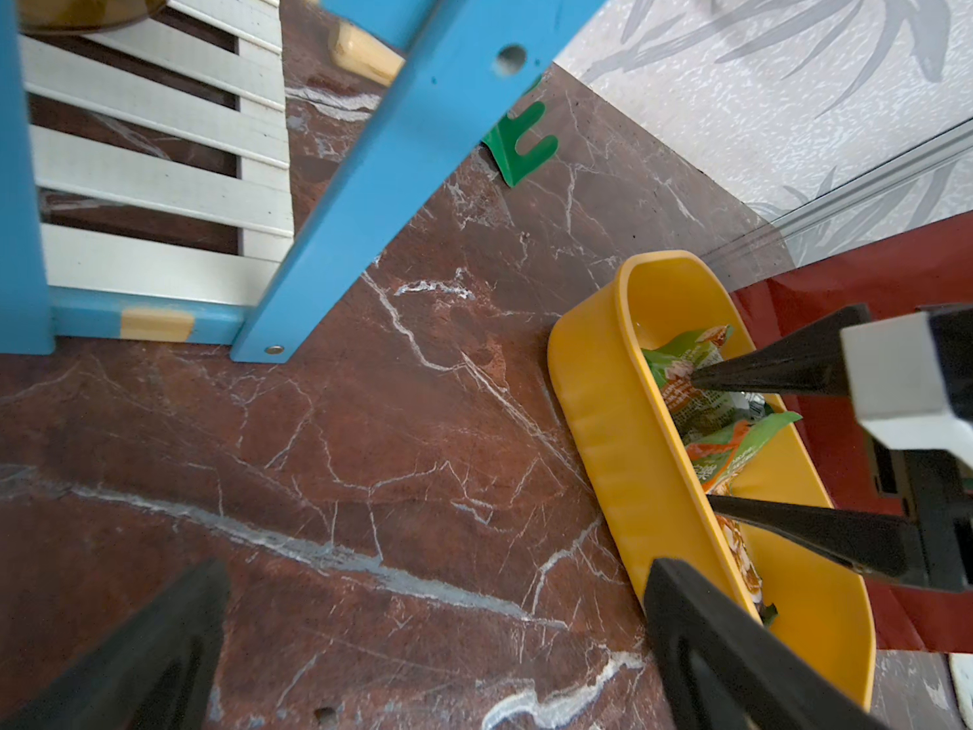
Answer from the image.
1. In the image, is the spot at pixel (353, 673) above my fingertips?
no
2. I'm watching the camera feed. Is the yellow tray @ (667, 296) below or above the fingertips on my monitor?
above
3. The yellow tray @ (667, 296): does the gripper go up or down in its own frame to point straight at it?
down
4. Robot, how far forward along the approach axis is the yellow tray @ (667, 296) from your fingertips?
around 9.3in
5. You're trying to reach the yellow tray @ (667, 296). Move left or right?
right
